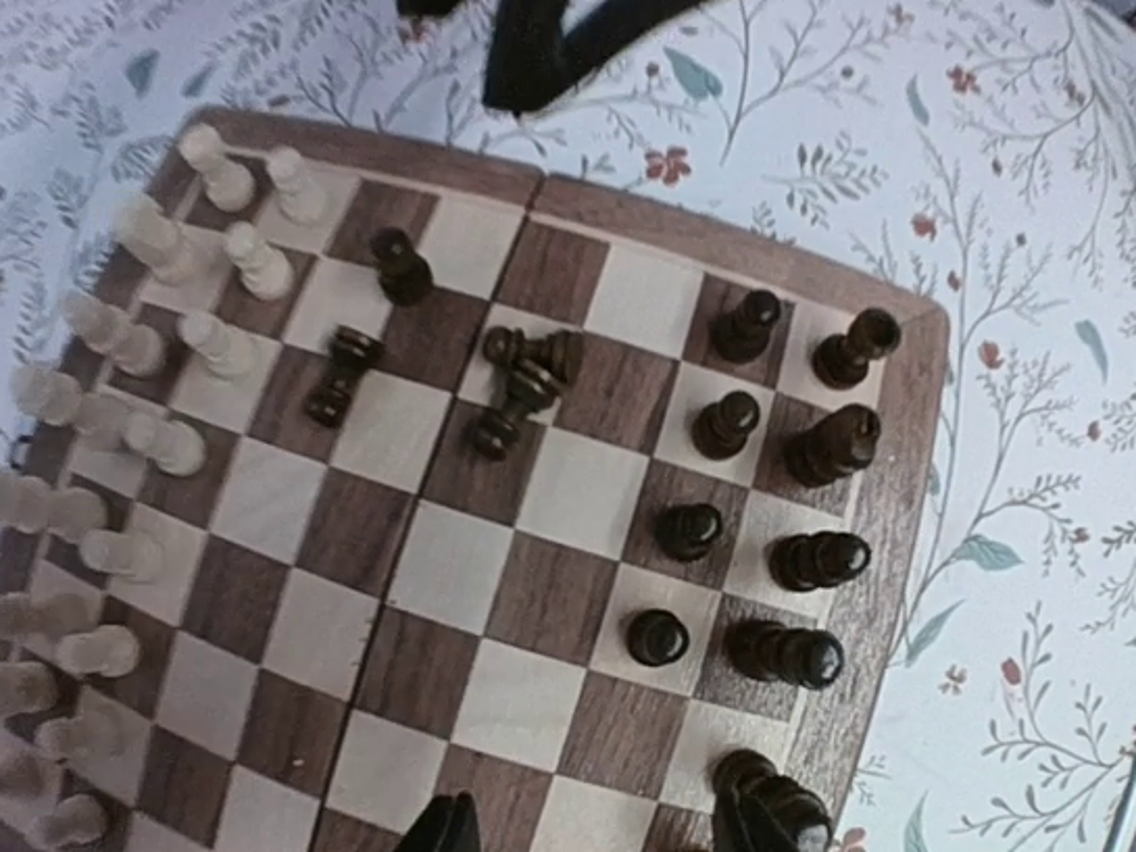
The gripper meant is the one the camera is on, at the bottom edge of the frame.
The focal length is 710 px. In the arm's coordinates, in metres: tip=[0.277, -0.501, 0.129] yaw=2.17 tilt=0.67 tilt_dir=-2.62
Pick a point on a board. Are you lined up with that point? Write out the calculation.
Board: pixel (380, 617)
Where the gripper would land, going straight down: (578, 735)
Error right in the image ≈ -0.054 m
Error up in the image ≈ 0.032 m
Image right, in the arm's axes = (cos(yaw), sin(yaw)) = (cos(2.17), sin(2.17)) = (-0.564, 0.826)
Image up, in the arm's axes = (-sin(yaw), cos(yaw)) = (-0.826, -0.564)
Move = error right × image right + error up × image up = -0.054 × (-0.564, 0.826) + 0.032 × (-0.826, -0.564) = (0.004, -0.063) m
Target = tip + move = (0.277, -0.501) + (0.004, -0.063) = (0.281, -0.564) m
Distance to move = √(0.004² + (-0.063)²) = 0.063 m
Lined up (within 0.02 m)? 0.063 ≥ 0.02, so no
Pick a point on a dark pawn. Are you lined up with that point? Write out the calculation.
Dark pawn: pixel (843, 357)
Where the gripper would land, going straight down: (578, 735)
Error right in the image ≈ 0.076 m
Error up in the image ≈ 0.104 m
Image right, in the arm's axes = (cos(yaw), sin(yaw)) = (cos(2.17), sin(2.17)) = (-0.564, 0.826)
Image up, in the arm's axes = (-sin(yaw), cos(yaw)) = (-0.826, -0.564)
Move = error right × image right + error up × image up = 0.076 × (-0.564, 0.826) + 0.104 × (-0.826, -0.564) = (-0.129, 0.004) m
Target = tip + move = (0.277, -0.501) + (-0.129, 0.004) = (0.148, -0.497) m
Distance to move = √((-0.129)² + 0.004²) = 0.129 m
Lined up (within 0.02 m)? 0.129 ≥ 0.02, so no
